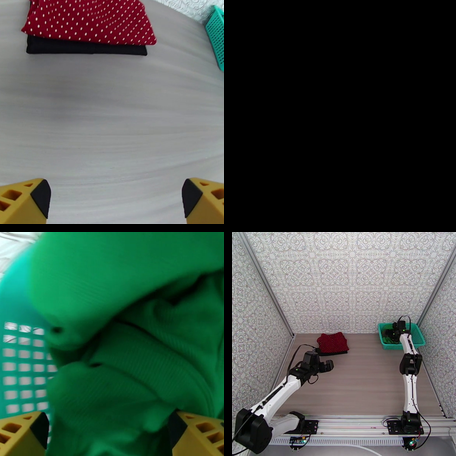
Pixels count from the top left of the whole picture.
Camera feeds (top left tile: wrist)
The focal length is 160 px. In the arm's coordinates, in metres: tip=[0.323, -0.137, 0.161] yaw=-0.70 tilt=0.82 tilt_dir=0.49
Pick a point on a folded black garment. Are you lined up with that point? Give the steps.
Folded black garment: pixel (86, 48)
Where the gripper would land, going straight down: (74, 171)
Gap right in the image ≈ 0.004 m
Gap up in the image ≈ 0.200 m
Image right, in the arm's axes = (cos(yaw), sin(yaw)) = (cos(-0.70), sin(-0.70)) = (0.765, -0.644)
Image up, in the arm's axes = (-sin(yaw), cos(yaw)) = (0.644, 0.765)
Move = gap right · image right + gap up · image up = 0.004 · (0.765, -0.644) + 0.200 · (0.644, 0.765) = (0.132, 0.150) m
Target = tip + move = (0.323, -0.137) + (0.132, 0.150) = (0.455, 0.013) m
Distance to move = √(0.132² + 0.150²) = 0.200 m
Lined up (within 0.02 m)? 0.200 ≥ 0.02, so no
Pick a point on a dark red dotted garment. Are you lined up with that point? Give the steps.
Dark red dotted garment: pixel (90, 21)
Where the gripper would land, going straight down: (74, 171)
Gap right in the image ≈ -0.001 m
Gap up in the image ≈ 0.241 m
Image right, in the arm's axes = (cos(yaw), sin(yaw)) = (cos(-0.70), sin(-0.70)) = (0.765, -0.644)
Image up, in the arm's axes = (-sin(yaw), cos(yaw)) = (0.644, 0.765)
Move = gap right · image right + gap up · image up = -0.001 · (0.765, -0.644) + 0.241 · (0.644, 0.765) = (0.154, 0.185) m
Target = tip + move = (0.323, -0.137) + (0.154, 0.185) = (0.477, 0.048) m
Distance to move = √(0.154² + 0.185²) = 0.241 m
Lined up (within 0.02 m)? 0.241 ≥ 0.02, so no
